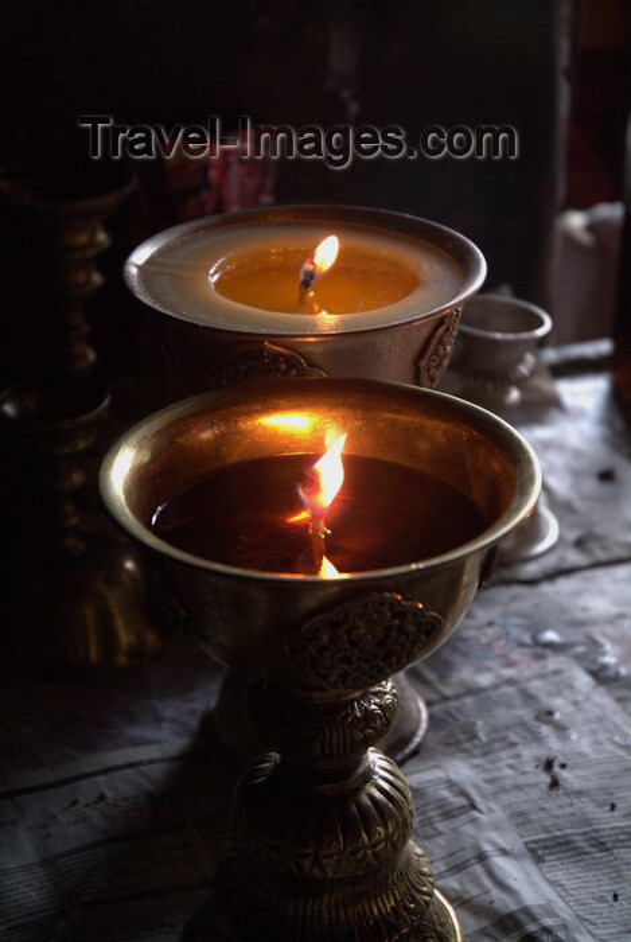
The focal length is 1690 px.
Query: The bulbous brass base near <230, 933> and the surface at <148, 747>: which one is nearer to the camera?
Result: the bulbous brass base near <230, 933>
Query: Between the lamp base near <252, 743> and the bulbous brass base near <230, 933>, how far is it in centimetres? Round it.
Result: 10 centimetres
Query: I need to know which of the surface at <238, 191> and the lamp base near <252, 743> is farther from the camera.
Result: the surface at <238, 191>
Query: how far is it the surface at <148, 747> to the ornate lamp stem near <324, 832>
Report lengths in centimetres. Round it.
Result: 14 centimetres
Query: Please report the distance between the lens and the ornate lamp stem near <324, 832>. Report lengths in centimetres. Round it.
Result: 45 centimetres
